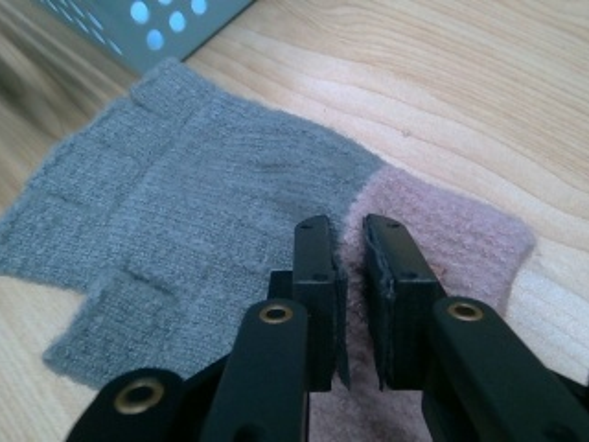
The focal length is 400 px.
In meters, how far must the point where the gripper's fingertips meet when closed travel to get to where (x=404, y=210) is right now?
0.053

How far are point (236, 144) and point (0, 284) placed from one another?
0.119 meters

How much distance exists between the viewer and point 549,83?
181mm

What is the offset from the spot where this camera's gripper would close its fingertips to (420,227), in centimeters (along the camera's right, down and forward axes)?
(3.4, -0.4, 3.9)

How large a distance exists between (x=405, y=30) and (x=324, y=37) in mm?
43

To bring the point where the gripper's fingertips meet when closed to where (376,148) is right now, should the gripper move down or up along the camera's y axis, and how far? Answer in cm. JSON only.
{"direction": "up", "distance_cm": 4.0}

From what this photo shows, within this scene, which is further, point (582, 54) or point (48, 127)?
point (48, 127)

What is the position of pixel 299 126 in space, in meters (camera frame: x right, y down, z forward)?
(0.002, -0.043, 0.184)

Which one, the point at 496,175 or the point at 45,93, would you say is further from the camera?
the point at 45,93

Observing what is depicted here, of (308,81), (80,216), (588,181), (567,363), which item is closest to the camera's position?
(567,363)

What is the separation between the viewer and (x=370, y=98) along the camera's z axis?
19.3 cm

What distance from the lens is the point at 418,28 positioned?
0.207 m

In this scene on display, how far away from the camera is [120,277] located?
0.540 ft

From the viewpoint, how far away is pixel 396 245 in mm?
89

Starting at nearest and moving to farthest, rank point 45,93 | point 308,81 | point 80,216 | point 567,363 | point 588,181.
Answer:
point 567,363 < point 588,181 < point 80,216 < point 308,81 < point 45,93

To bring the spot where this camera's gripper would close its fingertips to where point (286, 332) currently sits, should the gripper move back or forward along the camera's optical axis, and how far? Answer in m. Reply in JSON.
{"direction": "back", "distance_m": 0.048}

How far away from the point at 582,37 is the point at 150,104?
0.217 meters

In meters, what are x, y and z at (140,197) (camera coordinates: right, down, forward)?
(-0.069, -0.010, 0.183)

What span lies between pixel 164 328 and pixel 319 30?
170 millimetres

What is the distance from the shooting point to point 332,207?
15.6cm

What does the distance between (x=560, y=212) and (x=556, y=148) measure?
3.1cm

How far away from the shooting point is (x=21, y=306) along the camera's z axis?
0.174m

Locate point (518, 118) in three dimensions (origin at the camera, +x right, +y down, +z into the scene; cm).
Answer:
(10.2, -4.7, 17.6)

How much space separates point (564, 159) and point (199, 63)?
18.5cm

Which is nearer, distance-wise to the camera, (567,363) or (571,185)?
(567,363)

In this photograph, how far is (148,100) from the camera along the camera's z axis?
0.203 metres

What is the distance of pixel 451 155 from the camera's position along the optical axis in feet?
0.568
